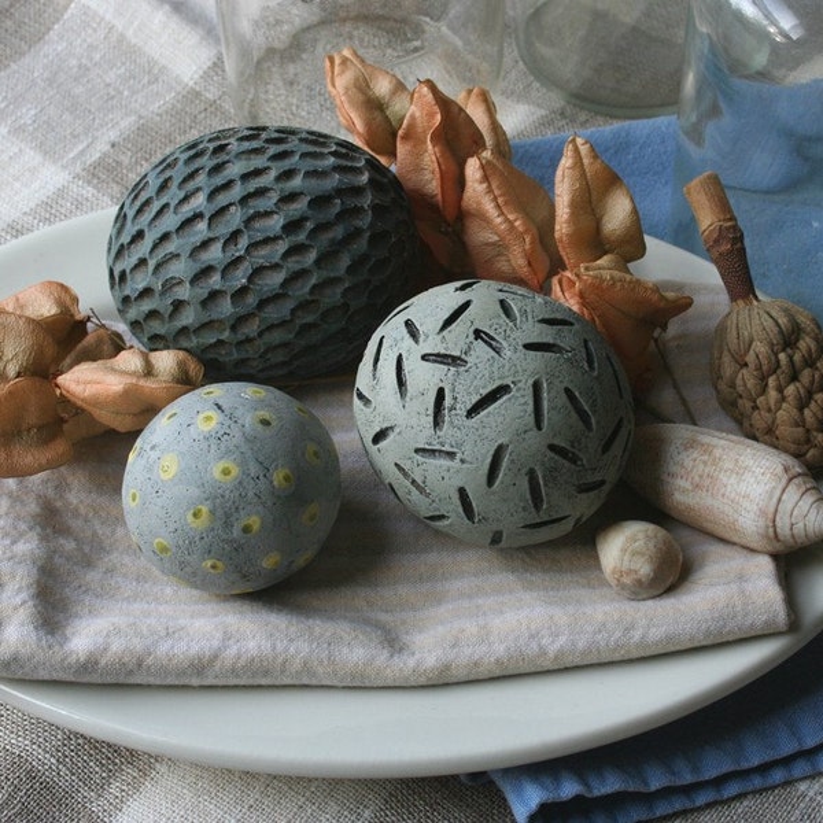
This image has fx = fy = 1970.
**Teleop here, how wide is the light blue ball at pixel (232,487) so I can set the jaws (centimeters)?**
6.1 cm

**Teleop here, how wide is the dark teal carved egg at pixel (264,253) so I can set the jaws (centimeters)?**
9.1 cm

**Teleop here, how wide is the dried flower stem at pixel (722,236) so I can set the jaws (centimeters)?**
1.2 cm

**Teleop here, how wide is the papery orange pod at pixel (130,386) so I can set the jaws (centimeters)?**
2.3 cm

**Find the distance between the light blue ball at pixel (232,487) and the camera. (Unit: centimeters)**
53.1 cm

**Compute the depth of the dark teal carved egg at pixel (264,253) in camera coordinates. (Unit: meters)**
0.572 m

